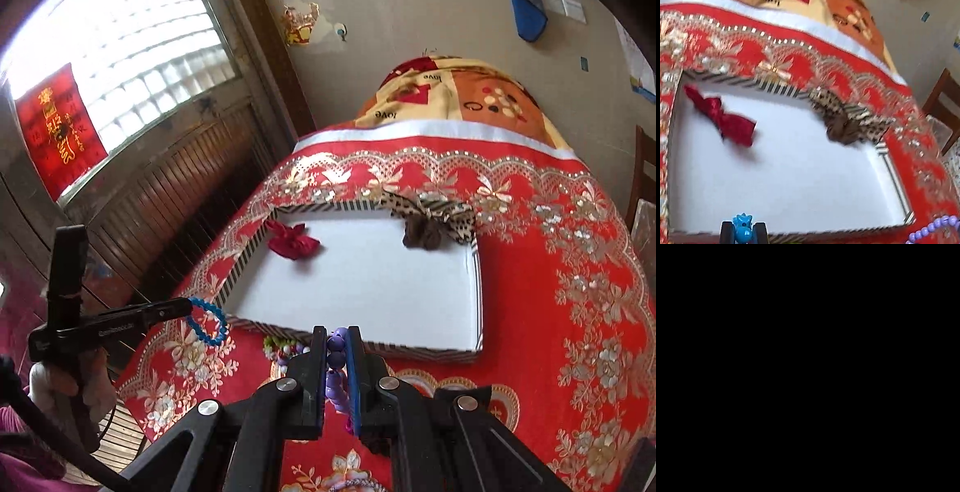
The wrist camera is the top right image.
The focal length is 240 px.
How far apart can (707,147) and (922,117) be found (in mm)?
623

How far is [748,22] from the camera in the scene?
0.48 m

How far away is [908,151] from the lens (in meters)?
0.53

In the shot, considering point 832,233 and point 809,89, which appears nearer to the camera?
point 832,233

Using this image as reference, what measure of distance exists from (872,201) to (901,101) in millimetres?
409

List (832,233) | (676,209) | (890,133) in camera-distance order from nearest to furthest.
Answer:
(676,209) < (832,233) < (890,133)

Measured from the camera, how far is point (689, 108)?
0.950 feet

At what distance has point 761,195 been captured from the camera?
25.6 centimetres

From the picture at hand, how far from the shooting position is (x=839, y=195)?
32.0 centimetres

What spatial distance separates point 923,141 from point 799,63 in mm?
387

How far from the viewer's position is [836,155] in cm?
37.3

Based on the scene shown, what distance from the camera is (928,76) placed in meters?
1.15

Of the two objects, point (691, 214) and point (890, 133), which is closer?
point (691, 214)

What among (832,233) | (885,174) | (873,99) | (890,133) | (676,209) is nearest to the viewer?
(676,209)

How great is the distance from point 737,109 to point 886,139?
0.32 metres

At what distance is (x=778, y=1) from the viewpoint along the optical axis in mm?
558

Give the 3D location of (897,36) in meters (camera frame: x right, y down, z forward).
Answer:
(0.398, -0.381, 0.971)

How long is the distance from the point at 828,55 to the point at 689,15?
0.31m

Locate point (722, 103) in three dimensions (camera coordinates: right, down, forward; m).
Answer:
(-0.121, -0.029, 0.327)

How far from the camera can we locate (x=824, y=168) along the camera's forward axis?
0.34 m

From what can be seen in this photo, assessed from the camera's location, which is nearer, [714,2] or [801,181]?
[801,181]

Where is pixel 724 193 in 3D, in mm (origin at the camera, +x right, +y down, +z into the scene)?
(-89, 74, 234)

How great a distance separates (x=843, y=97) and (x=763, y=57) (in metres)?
0.19
